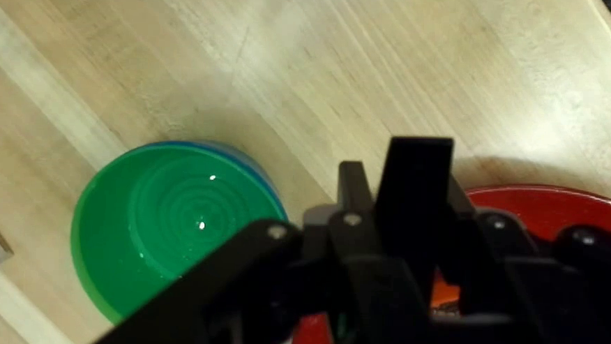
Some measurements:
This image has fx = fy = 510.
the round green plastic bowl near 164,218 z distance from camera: 317 millimeters
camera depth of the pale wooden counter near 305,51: 291 millimeters
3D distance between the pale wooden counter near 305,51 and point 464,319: 218 millimeters
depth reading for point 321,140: 307 millimeters
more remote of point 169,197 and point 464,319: point 169,197
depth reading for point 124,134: 318 millimeters
